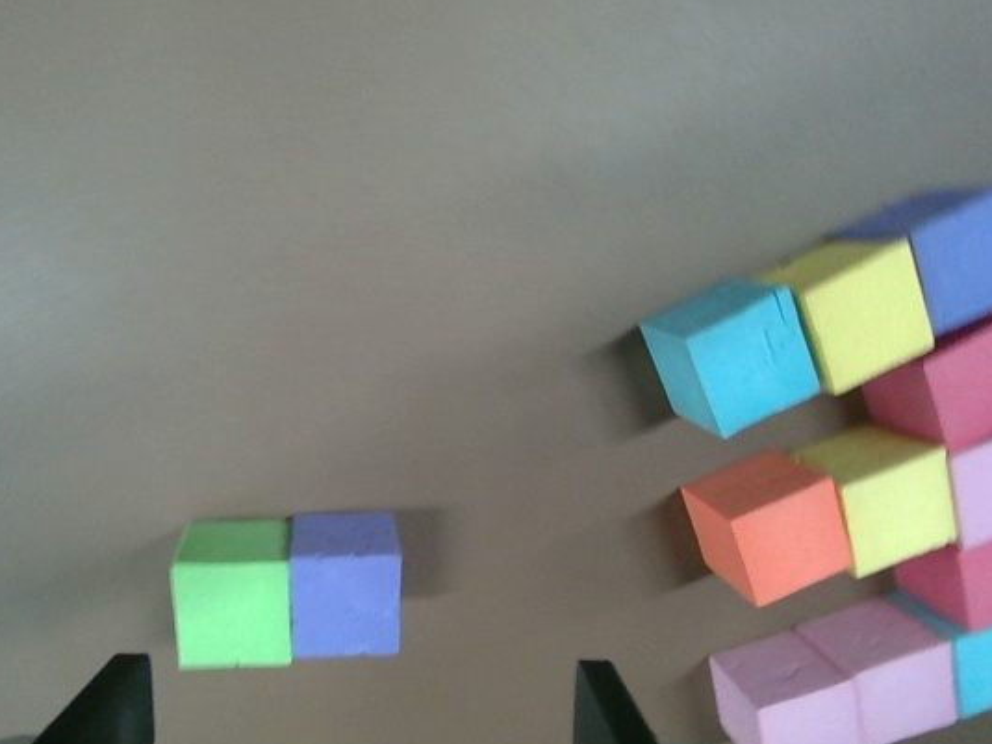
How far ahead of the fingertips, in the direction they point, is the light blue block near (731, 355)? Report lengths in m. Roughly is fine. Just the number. 0.22
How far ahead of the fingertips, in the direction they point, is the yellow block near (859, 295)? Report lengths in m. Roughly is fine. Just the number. 0.21
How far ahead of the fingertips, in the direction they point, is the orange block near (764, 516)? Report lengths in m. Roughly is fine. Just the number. 0.23
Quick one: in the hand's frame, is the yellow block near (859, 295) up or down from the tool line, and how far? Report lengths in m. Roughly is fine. up by 0.11
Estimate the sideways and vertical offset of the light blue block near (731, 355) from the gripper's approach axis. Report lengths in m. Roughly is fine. right by 0.18, up by 0.08
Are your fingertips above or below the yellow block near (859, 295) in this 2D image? below
